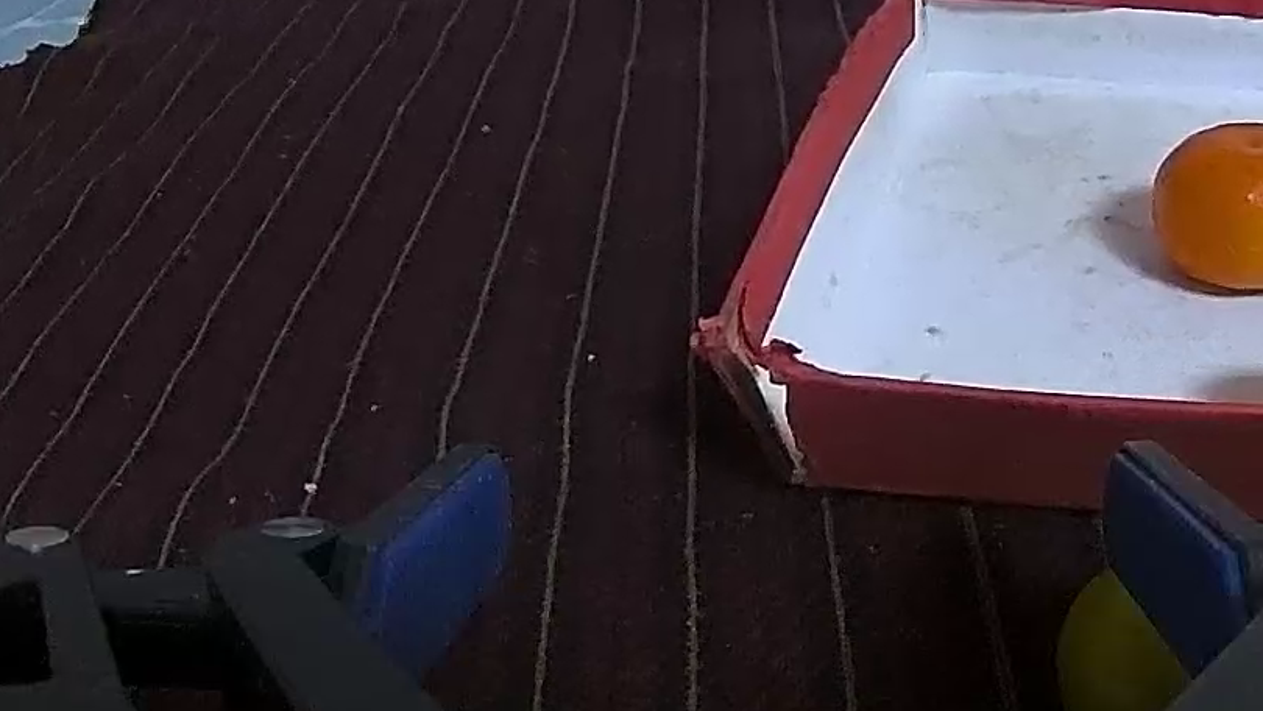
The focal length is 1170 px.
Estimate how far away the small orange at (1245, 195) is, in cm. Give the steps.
Actual size: about 3.9 cm
Endpoints: (1245, 123), (1245, 292)
Apparent size = 292 - 123 = 169 px
Depth = focal length * actual size / apparent size = 1170 * 3.9 / 169 = 27.0 cm
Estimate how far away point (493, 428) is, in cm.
22.9
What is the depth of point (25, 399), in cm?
23.3
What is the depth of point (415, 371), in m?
0.24
